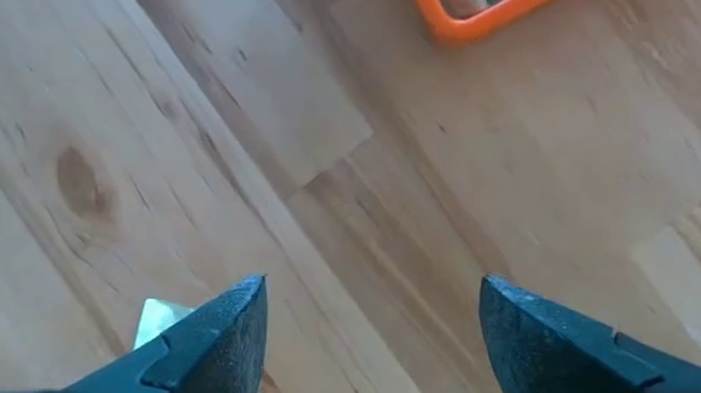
in-plane offset from the gripper's centerline to the small square orange plastic tray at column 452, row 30 (cm; count right and down as positive):
(1.8, -5.9)
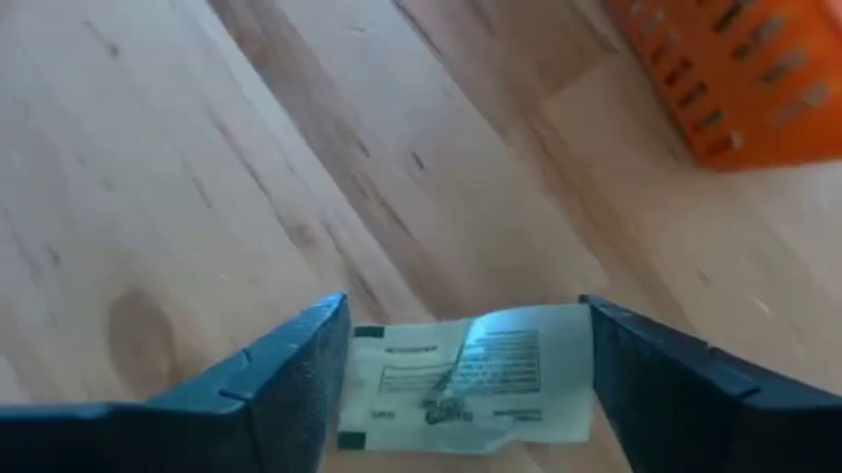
in-plane offset from the gripper's centerline to the orange bin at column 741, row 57 (cm; positive means right and down):
(5.7, -6.0)
